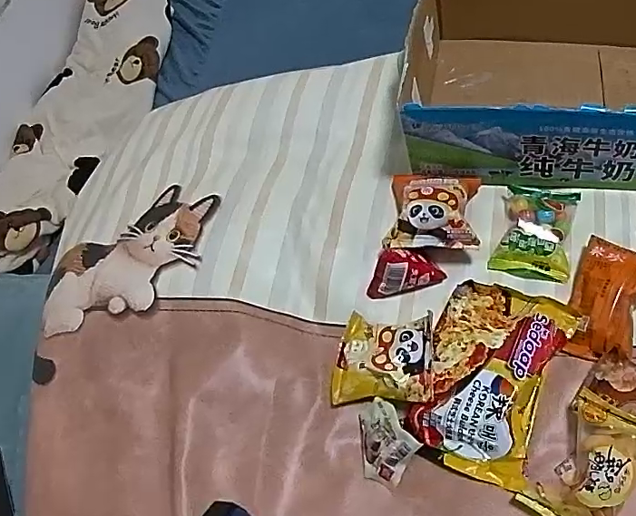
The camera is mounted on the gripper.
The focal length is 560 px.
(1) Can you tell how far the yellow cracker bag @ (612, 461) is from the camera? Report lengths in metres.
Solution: 0.343 metres
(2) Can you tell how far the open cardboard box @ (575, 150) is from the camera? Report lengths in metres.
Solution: 0.454 metres
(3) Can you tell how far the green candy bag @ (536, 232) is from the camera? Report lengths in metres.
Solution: 0.479 metres
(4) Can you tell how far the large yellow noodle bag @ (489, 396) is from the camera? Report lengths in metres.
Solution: 0.410 metres
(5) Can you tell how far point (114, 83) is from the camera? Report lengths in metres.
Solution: 1.285 metres
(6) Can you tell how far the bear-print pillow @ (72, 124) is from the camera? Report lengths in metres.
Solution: 1.224 metres
